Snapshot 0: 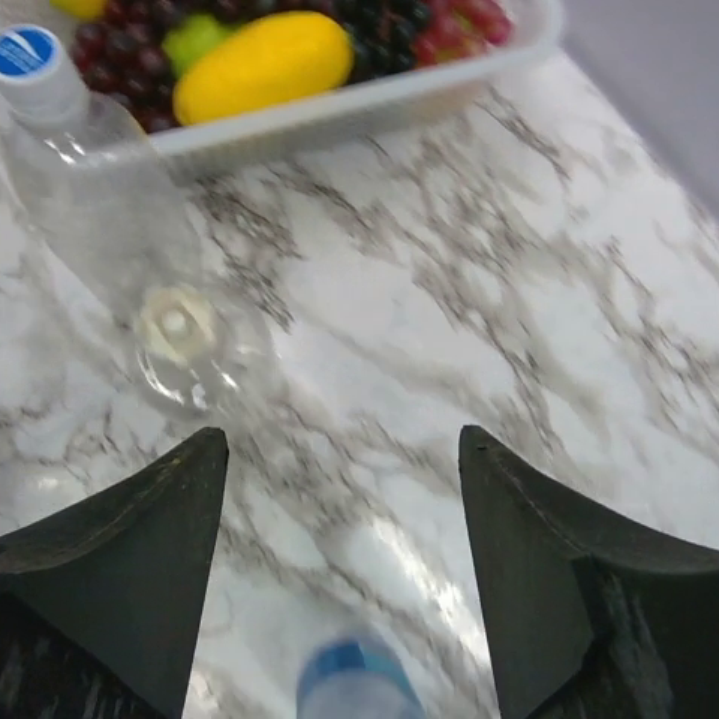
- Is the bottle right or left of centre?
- left
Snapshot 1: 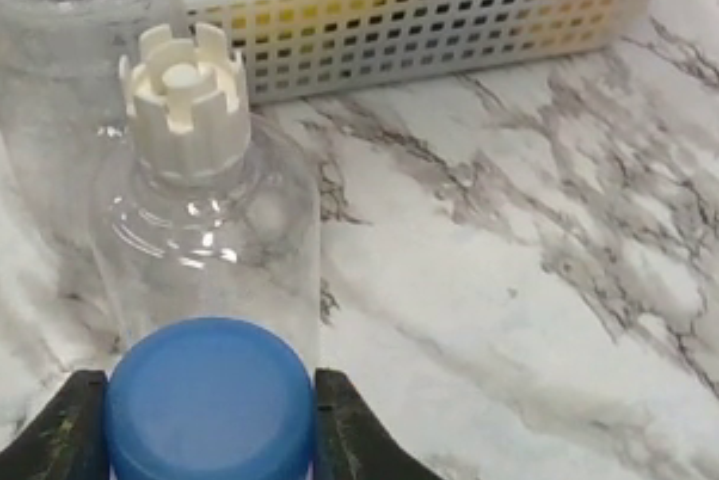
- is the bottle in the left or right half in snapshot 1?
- left
